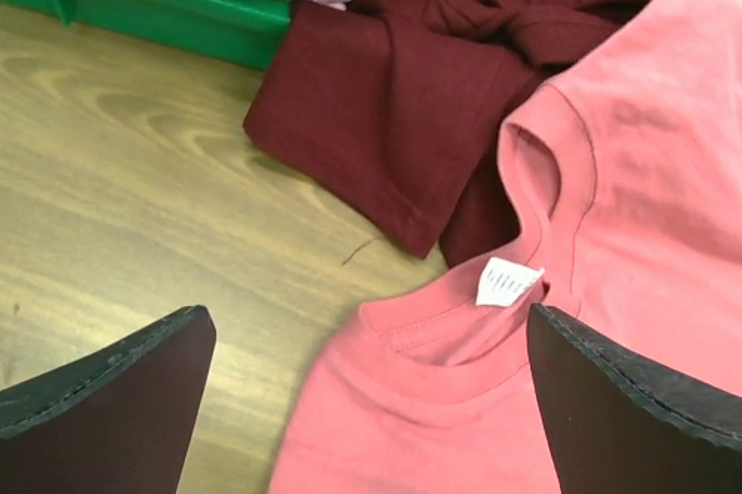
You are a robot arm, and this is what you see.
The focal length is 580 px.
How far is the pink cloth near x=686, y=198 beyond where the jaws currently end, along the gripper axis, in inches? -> 5.4 in in the pointing direction.
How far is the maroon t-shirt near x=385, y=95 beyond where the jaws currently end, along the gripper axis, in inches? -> 5.4 in in the pointing direction.
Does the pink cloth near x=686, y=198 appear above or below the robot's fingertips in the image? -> In the image, the pink cloth near x=686, y=198 is above the robot's fingertips.
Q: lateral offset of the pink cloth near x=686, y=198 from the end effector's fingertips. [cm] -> Approximately 16.6 cm to the right.
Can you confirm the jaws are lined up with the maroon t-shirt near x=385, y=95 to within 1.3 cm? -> No
